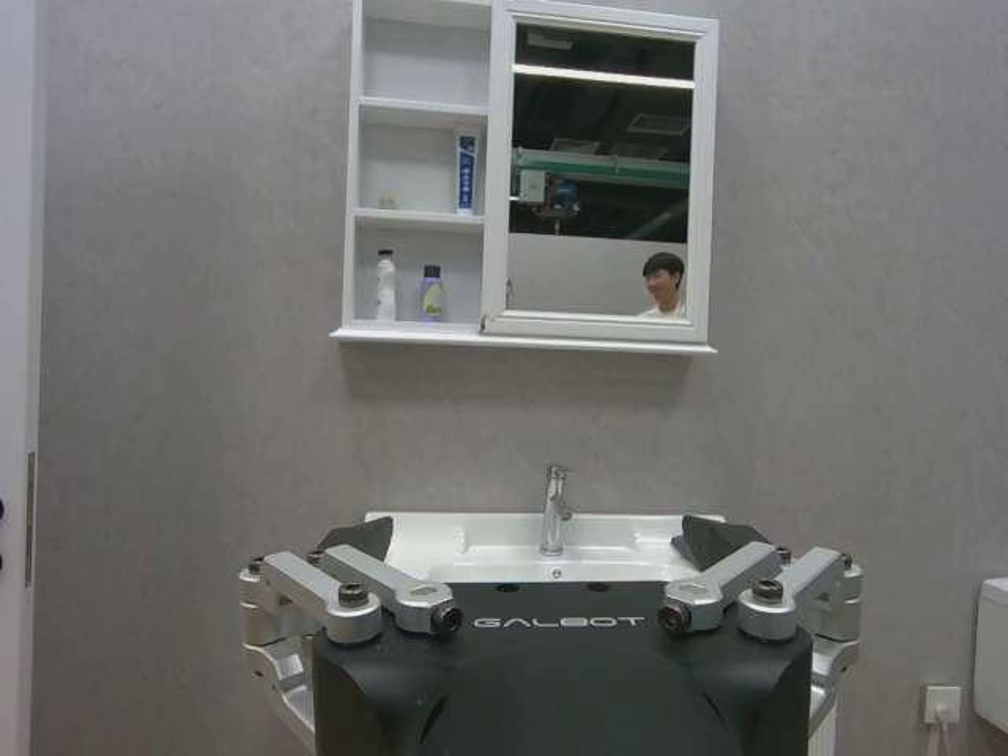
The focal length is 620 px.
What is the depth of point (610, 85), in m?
1.270
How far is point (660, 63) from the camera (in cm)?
127.8
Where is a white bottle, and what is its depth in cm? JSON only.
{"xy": [386, 268], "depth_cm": 124.9}
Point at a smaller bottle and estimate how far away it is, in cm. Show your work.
Pixel: (432, 287)
Edges: (432, 265), (432, 322)
Size in pixels = 322 - 265 = 57 px
Actual size ≈ 11.7 cm
Depth = focal length * actual size / size in pixels = 620 * 11.7 / 57 = 127.3 cm
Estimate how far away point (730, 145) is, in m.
1.397
